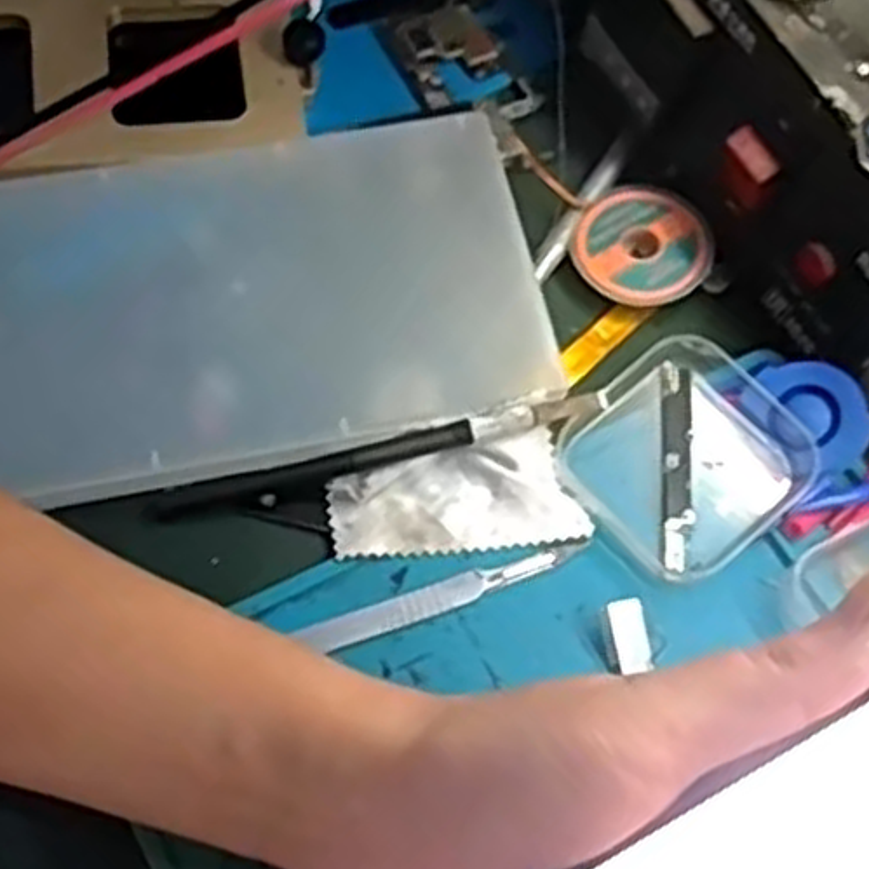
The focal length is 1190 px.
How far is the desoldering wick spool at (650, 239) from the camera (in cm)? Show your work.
Edges: (568, 246), (713, 246)
True size ≈ 4.8 cm
Size in the image = 713 - 568 = 145 px
Distance = focal length * true size / size in the image = 1190 * 4.8 / 145 = 39.4 cm
